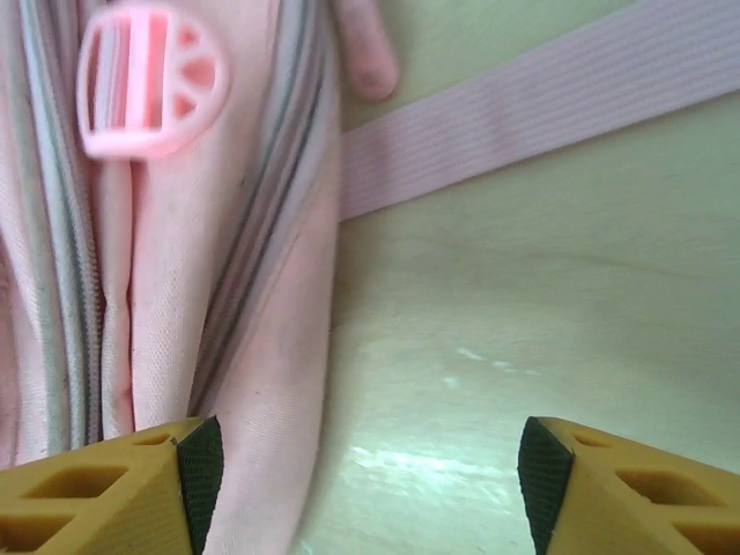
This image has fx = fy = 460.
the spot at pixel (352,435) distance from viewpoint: 14.9 cm
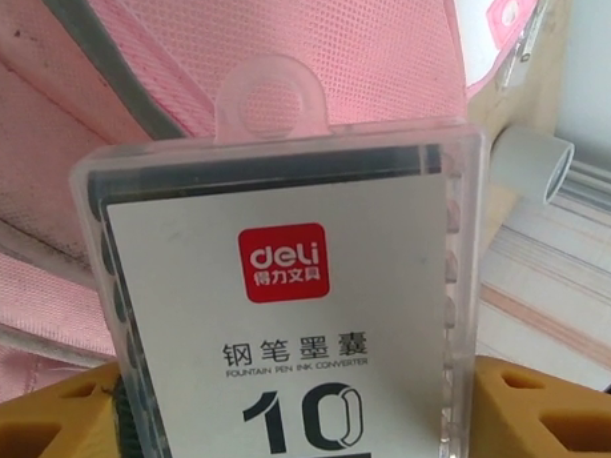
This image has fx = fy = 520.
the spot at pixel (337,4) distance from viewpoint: 14.3 cm
